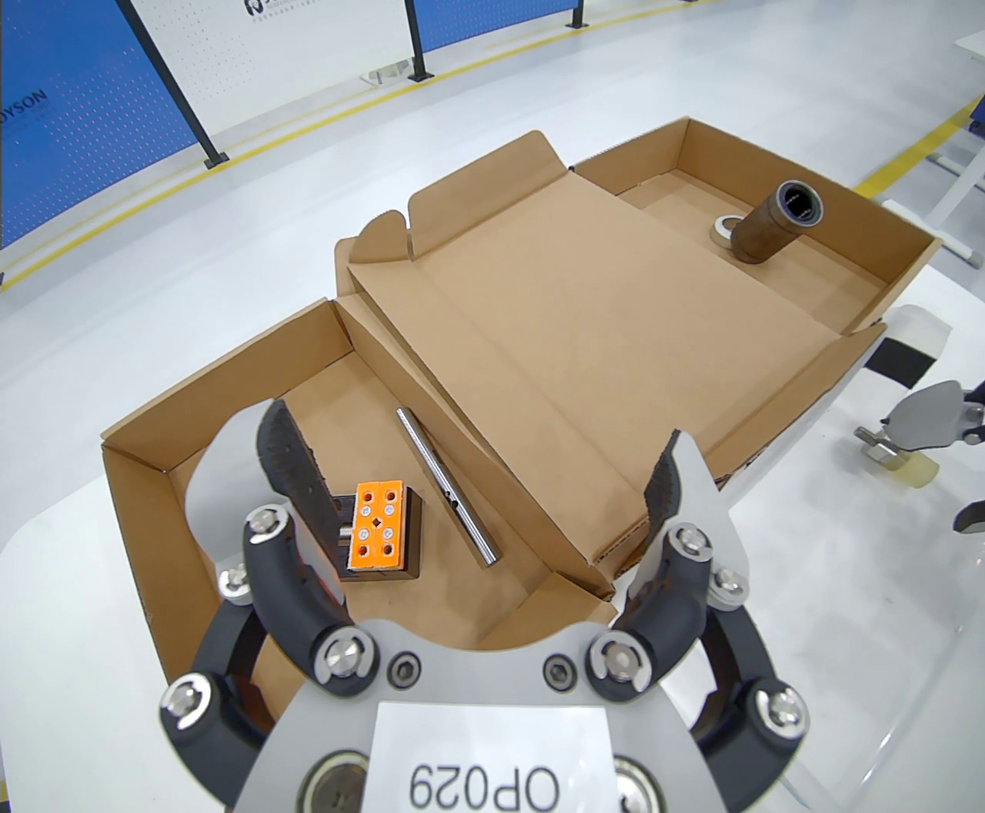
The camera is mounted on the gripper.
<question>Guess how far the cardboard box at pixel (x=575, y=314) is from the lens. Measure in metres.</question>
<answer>Around 0.304 metres.</answer>
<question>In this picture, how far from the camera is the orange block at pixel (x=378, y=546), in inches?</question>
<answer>Around 9.1 inches.</answer>
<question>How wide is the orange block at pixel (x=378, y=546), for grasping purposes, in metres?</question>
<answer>Around 0.034 metres.</answer>
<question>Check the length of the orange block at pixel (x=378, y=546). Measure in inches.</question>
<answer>Around 2.2 inches.</answer>
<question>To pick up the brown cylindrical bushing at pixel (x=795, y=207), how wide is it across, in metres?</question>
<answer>Around 0.048 metres.</answer>
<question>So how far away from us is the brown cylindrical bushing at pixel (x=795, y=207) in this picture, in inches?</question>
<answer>Around 13.9 inches.</answer>
